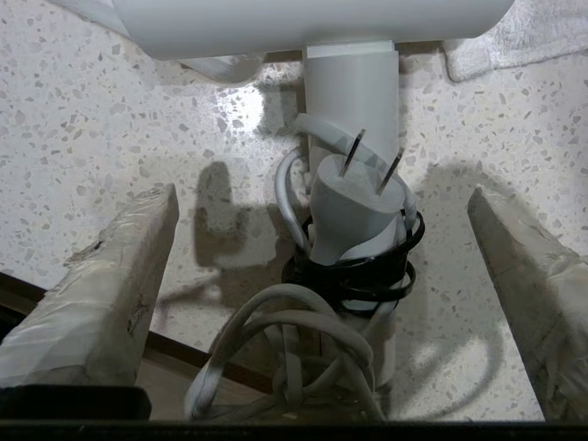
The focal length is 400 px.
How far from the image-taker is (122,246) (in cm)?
9.7

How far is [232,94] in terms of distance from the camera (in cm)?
19.0

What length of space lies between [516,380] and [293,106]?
0.202 m

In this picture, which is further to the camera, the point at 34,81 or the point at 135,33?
the point at 34,81

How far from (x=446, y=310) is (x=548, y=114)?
113mm

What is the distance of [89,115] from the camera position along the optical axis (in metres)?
0.192

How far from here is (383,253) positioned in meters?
0.159

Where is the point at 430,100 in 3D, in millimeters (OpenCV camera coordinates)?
(66, -58, 192)

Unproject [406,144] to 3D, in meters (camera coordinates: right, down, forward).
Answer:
(0.056, -0.038, 0.196)

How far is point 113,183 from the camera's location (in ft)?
0.654

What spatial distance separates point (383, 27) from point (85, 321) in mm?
133

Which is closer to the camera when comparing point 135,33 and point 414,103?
point 135,33

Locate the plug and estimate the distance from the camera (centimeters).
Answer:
(355,207), 14.0 centimeters

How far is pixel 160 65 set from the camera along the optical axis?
187 millimetres

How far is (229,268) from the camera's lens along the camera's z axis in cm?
21.0

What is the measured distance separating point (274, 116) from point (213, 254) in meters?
0.077

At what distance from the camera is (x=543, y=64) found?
0.189 metres

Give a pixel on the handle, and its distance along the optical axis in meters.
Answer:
(352,92), 0.146 meters
